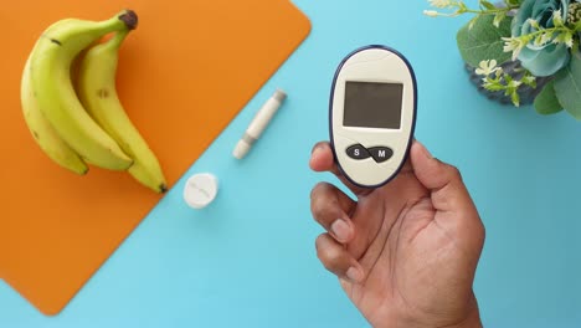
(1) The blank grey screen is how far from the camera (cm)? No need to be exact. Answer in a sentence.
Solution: That's 56 cm.
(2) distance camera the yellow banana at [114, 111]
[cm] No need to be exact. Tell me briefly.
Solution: Looks like 71 cm.
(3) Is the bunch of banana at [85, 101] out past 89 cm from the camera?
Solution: no
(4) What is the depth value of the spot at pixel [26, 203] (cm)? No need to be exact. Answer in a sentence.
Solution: The spot at pixel [26, 203] sits about 74 cm away.
